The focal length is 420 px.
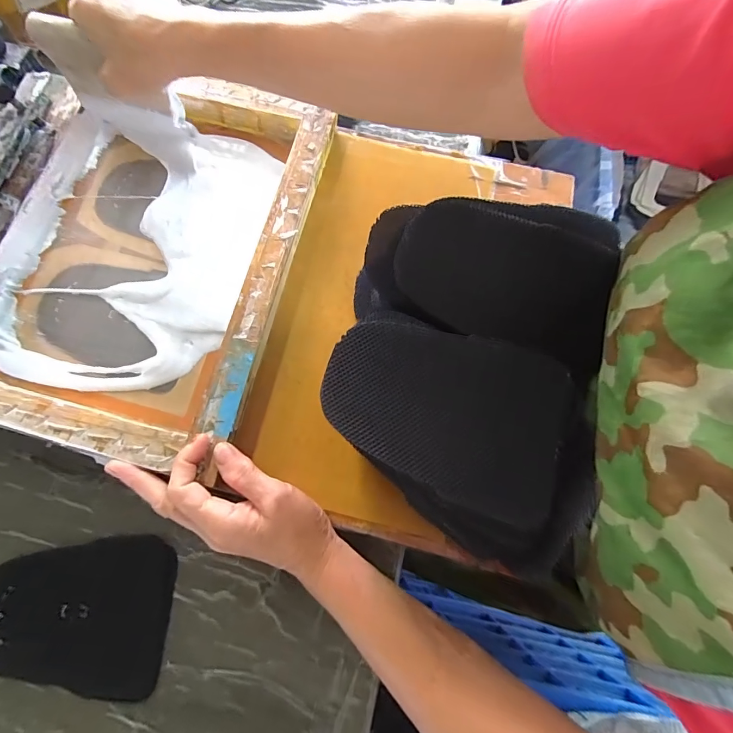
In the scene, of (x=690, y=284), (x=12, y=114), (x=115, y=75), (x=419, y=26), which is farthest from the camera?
(x=12, y=114)

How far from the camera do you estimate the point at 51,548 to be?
340mm

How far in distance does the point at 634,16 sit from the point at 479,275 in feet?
0.487

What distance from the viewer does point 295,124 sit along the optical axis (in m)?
0.374

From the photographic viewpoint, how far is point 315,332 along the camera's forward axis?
360 millimetres

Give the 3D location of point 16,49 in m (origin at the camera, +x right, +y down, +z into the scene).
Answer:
(-0.324, -0.292, 0.317)

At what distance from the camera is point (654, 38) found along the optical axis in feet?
0.633

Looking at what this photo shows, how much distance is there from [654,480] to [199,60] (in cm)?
36.2

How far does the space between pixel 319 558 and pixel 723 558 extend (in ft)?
0.699

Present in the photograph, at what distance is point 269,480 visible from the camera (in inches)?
11.57

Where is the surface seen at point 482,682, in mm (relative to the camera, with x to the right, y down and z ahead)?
(68, 194, 294)

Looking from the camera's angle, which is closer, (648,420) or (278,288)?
(648,420)

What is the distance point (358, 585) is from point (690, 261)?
0.878 ft

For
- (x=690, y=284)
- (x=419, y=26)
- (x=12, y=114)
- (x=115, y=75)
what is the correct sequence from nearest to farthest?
(x=690, y=284) → (x=419, y=26) → (x=115, y=75) → (x=12, y=114)

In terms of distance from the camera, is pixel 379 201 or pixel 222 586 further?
pixel 379 201

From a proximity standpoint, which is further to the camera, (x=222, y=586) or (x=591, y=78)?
(x=222, y=586)

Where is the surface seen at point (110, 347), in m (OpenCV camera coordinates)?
(-0.220, -0.017, 0.330)

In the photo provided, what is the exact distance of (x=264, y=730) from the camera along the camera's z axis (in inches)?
12.98

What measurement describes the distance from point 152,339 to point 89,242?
119mm

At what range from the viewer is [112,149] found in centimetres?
36.9

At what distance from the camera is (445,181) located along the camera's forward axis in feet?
1.345

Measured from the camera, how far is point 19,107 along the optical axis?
0.300 meters

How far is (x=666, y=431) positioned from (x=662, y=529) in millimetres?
40
